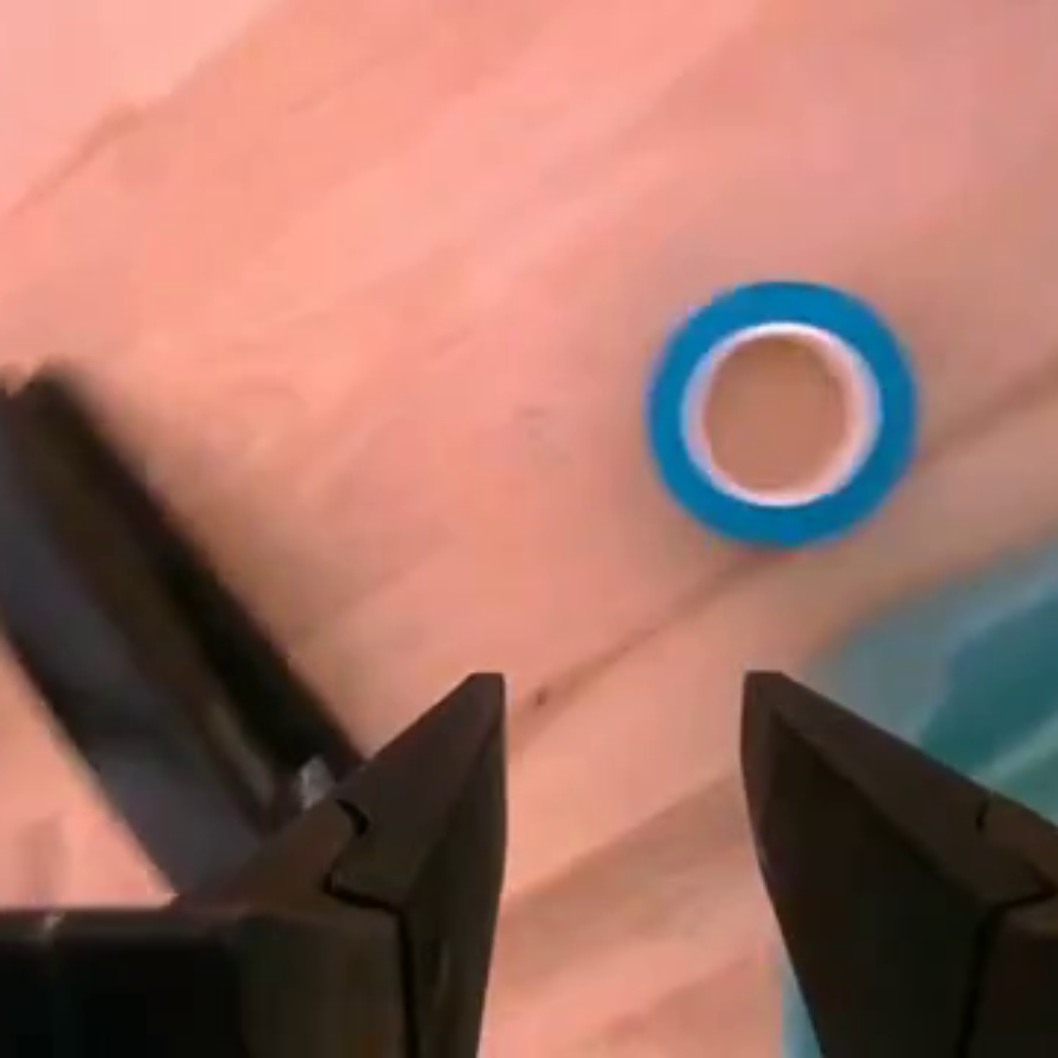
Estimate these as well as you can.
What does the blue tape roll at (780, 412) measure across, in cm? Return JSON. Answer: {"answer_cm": 6.2}
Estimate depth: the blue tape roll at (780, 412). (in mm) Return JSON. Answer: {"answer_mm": 233}
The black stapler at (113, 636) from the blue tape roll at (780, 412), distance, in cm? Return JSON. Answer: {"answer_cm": 17.0}
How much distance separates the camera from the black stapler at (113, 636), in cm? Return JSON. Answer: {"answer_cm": 22.7}
